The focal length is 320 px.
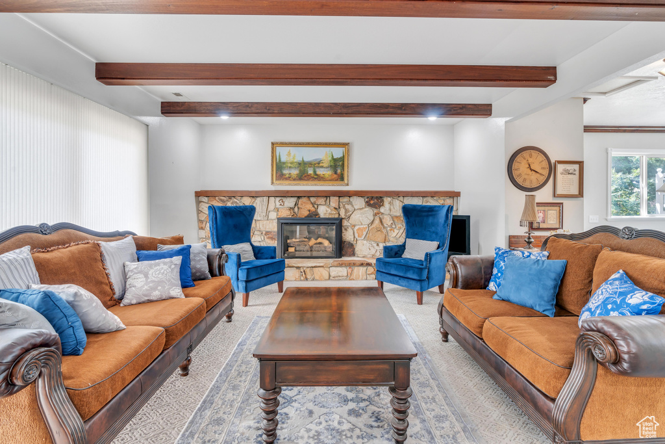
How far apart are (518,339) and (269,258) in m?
3.18

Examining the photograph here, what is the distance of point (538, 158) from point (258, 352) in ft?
14.2

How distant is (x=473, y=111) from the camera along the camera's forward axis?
425cm

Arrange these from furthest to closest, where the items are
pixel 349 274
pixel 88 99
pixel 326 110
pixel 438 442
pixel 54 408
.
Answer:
pixel 349 274 → pixel 326 110 → pixel 88 99 → pixel 438 442 → pixel 54 408

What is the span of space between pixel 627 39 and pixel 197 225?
542 centimetres

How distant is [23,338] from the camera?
1.09 m

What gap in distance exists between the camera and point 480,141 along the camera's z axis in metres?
4.62

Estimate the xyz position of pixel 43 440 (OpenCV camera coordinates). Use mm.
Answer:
(-1043, 789, 1146)

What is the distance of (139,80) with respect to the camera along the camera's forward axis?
3064mm

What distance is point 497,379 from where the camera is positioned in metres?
1.82

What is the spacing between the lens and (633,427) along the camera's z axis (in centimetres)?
133

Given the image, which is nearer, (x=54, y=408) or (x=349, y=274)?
(x=54, y=408)

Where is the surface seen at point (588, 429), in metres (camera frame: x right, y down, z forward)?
(1.06, 0.86, 1.31)

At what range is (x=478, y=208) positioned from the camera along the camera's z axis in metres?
4.70

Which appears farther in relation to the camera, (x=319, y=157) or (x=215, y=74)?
(x=319, y=157)

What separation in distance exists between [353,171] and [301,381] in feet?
13.7

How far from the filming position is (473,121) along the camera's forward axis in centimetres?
481

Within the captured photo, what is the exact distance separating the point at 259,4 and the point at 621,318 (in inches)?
93.3

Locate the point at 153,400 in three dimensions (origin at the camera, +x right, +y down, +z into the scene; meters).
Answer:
(-1.08, 1.07, 1.91)

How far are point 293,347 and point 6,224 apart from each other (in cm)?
245

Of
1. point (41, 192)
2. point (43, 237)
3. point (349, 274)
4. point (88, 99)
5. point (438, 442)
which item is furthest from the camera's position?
point (349, 274)

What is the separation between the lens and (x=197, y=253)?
3.02 m
